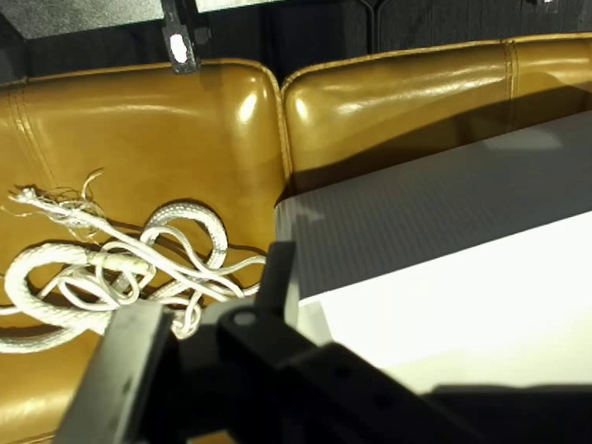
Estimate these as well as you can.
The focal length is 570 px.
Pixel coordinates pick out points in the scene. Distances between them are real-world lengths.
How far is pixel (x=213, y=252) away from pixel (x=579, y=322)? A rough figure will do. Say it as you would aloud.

forty-four centimetres

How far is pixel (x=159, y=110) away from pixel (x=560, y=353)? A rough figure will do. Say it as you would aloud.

fifty-two centimetres

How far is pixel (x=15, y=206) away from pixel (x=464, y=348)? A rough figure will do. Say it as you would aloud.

fifty centimetres

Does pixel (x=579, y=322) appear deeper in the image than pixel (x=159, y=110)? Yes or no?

yes

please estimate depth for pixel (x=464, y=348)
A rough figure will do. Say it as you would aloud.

sixty-seven centimetres

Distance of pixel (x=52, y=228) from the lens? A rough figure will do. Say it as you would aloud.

fifty-eight centimetres

